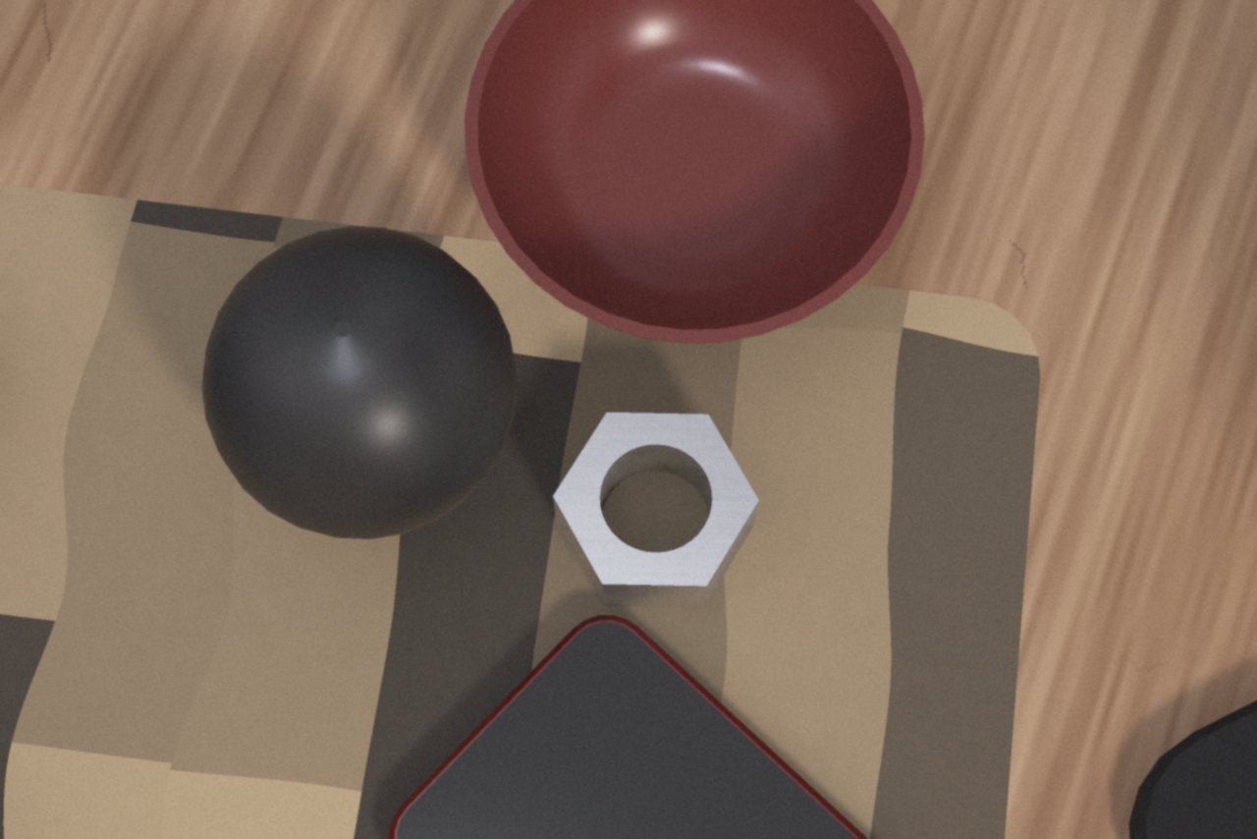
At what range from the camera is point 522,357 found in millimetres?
540

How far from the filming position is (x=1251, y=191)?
1.813 ft

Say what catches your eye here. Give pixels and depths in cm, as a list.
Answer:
- nut (669, 453): 51.7 cm
- ball (359, 382): 47.0 cm

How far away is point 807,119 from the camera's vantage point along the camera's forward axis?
55.2 centimetres

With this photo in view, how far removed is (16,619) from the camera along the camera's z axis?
52.1 centimetres

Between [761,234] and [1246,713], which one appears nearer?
[1246,713]

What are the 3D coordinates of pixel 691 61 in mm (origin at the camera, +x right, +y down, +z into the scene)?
(15, -85, 557)

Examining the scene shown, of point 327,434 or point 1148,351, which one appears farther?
point 1148,351

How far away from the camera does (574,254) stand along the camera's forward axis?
0.538m

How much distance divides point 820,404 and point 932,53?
0.093m

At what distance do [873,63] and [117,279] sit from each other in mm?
181

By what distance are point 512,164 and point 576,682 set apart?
119mm

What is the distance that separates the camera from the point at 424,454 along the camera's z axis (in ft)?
1.567

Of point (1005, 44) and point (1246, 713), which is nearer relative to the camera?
point (1246, 713)

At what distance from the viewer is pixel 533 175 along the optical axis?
0.542 meters

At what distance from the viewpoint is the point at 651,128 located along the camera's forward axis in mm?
553

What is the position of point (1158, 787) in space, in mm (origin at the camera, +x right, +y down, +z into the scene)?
(112, 78, 500)

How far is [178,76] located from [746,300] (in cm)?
14.8
